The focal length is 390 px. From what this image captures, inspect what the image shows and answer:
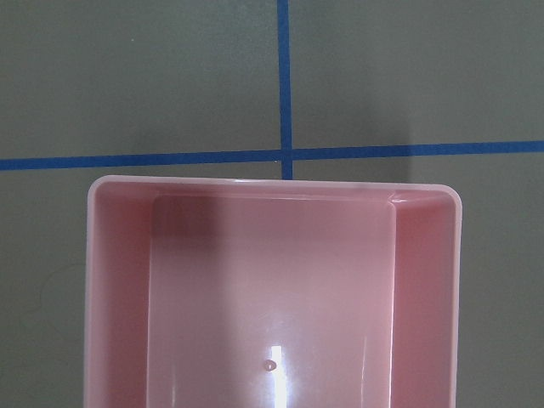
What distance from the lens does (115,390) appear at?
0.968 ft

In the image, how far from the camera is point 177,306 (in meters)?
0.354

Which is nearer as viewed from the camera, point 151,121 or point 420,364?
point 420,364

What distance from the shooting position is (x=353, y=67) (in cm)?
35.3

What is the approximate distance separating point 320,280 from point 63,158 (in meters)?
0.258

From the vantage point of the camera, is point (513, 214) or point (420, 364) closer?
point (420, 364)

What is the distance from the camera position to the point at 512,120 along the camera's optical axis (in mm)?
353

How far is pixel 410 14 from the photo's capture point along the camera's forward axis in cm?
35.2

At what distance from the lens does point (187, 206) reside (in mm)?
353

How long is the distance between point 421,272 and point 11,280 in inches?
14.15

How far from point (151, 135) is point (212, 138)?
5.6 cm

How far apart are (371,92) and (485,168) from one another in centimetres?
12.4

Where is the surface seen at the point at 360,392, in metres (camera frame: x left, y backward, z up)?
(-0.079, -0.354, -0.171)

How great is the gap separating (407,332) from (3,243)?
14.44 inches

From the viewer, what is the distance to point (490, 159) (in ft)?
1.160

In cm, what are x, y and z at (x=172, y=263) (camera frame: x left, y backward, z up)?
(9.1, -35.4, -5.5)

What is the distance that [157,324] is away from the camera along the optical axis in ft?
1.163

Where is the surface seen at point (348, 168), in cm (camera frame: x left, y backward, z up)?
(-6.8, -35.5, 3.1)

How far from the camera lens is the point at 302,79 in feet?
1.161

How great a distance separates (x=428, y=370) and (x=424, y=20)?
294 mm
